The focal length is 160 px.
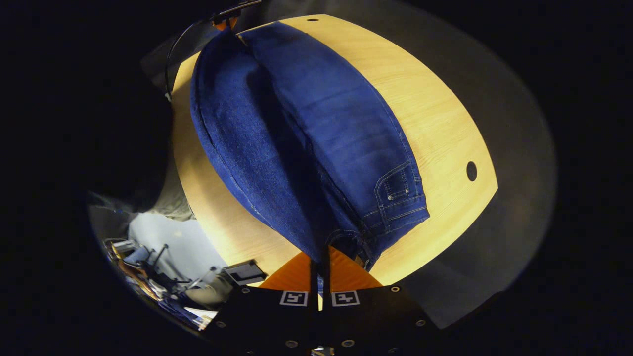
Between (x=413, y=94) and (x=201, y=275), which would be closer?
(x=413, y=94)

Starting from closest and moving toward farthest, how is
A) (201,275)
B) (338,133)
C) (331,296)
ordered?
1. (331,296)
2. (338,133)
3. (201,275)

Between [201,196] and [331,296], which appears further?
[201,196]

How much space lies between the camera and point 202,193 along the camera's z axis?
244 mm

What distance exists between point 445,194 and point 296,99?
0.367m

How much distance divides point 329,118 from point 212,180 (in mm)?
237

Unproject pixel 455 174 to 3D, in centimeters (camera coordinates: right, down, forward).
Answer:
(32.0, -1.8, 26.9)

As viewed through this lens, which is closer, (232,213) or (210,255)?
(232,213)

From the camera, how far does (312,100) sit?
9.04 inches

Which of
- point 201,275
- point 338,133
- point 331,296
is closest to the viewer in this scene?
point 331,296

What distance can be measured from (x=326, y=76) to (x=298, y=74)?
0.049 m

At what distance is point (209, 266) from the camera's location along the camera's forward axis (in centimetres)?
113.9

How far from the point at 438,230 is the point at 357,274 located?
0.303 m

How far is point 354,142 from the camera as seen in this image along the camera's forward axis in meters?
0.236

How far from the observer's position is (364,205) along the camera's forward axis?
0.240 metres

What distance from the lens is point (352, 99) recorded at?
0.764 ft

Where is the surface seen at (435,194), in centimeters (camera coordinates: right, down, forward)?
(24.6, 3.0, 26.6)

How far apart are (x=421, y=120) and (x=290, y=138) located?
277 millimetres

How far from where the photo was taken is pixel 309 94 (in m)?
0.228

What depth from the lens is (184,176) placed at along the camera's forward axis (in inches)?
9.42

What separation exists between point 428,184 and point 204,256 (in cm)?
183.7

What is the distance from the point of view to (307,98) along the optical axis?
22.9cm

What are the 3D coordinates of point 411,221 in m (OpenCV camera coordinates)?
(0.170, 0.082, 0.247)
